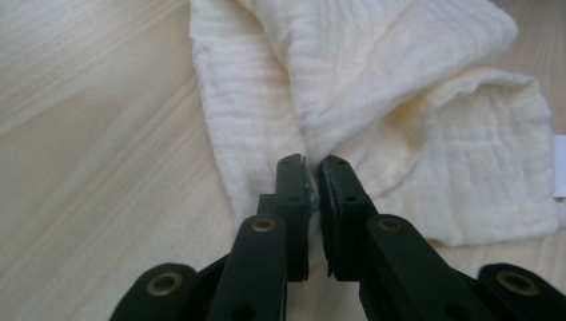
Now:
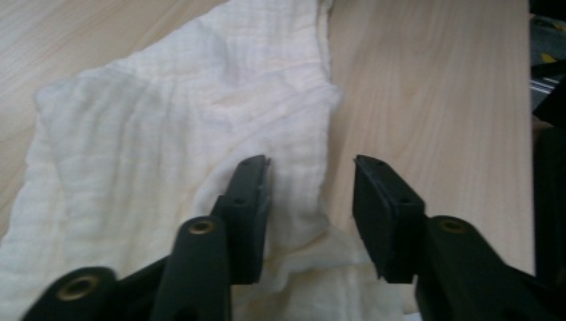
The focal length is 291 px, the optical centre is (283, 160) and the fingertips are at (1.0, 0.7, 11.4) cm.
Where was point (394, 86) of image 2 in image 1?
[557, 49]
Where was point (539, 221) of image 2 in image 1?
out of view
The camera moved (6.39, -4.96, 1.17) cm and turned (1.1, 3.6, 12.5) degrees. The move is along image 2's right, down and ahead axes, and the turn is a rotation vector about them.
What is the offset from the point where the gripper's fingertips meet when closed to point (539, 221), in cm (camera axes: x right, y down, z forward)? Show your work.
In image 1: out of view, so can't triangulate
Depth by eye ≈ 19.7 cm
Right of the camera ≈ 17.6 cm
Down from the camera ≈ 4.1 cm
From the fingertips = (right, down, depth) - fingertips = (17.6, 4.1, 19.7) - (1.0, 0.7, 11.4) = (16.6, 3.4, 8.3) cm
Would closing now pinch that exact spot? no
